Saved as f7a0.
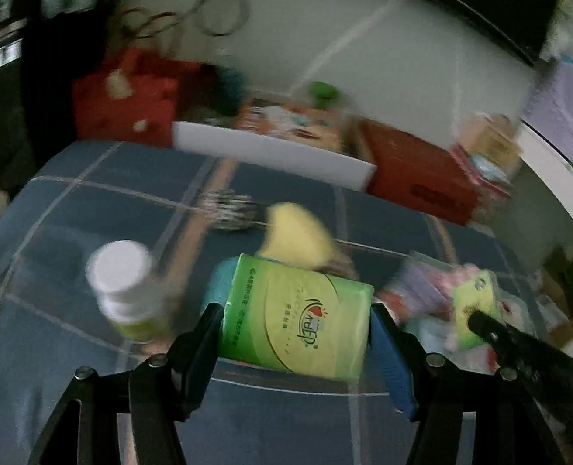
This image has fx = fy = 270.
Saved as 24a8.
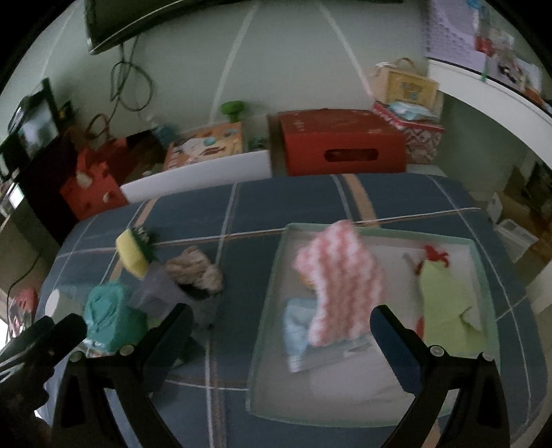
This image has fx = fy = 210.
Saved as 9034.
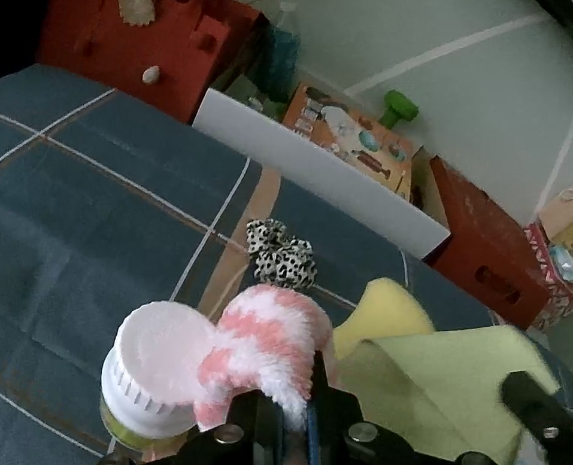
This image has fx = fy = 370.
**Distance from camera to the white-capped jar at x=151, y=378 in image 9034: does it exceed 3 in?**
Yes.

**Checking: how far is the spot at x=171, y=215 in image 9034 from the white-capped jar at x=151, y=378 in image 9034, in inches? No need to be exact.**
8

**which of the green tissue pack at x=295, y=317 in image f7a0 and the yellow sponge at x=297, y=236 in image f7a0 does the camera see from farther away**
yellow sponge

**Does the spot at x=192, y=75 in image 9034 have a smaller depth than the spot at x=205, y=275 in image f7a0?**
No.

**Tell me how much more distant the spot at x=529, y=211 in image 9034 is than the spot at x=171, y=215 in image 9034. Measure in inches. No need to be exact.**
19

